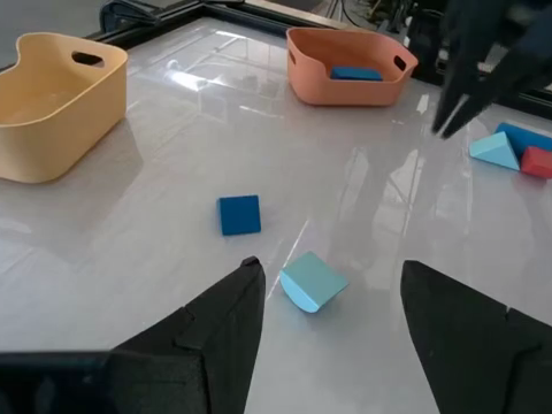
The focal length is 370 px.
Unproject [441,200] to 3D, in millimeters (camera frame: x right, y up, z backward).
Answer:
(162, 6, -353)

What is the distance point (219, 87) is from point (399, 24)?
309 mm

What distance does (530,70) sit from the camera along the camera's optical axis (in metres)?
0.18

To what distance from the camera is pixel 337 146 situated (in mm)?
402

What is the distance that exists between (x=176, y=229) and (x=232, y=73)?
0.980 ft

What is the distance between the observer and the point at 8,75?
358mm

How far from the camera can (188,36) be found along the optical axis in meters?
0.58

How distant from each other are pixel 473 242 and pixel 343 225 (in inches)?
4.62

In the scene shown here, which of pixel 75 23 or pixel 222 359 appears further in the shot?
pixel 75 23

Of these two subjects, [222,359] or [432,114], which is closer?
[222,359]

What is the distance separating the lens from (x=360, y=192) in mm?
348

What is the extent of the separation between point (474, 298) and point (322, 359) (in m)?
0.16

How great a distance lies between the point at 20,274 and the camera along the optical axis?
0.24 meters

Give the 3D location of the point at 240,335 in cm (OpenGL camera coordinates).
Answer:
(-0.7, -2.7, -7.8)

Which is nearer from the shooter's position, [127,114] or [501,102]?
[127,114]

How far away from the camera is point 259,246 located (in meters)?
0.28

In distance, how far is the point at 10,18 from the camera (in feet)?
8.46
